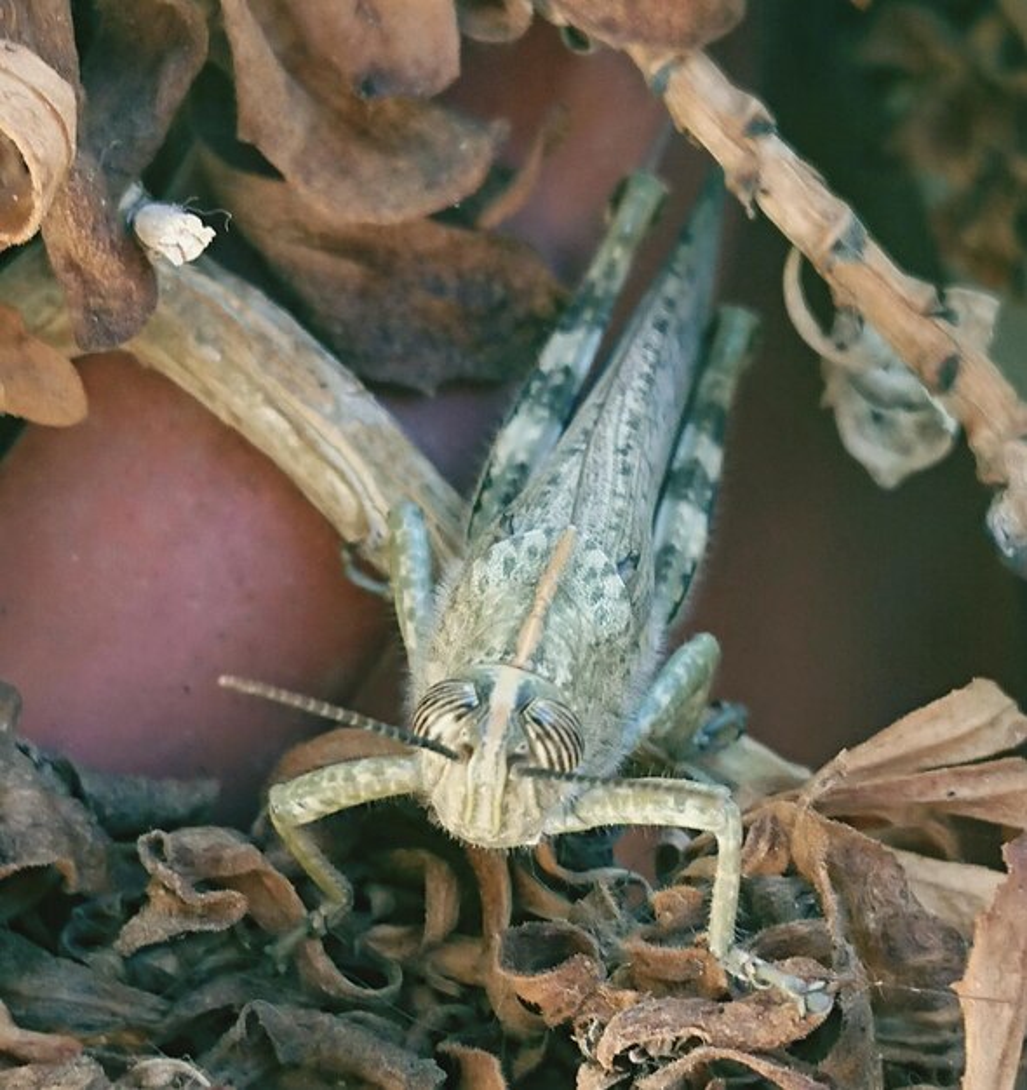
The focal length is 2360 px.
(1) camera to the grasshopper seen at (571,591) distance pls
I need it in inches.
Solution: 5.2 inches
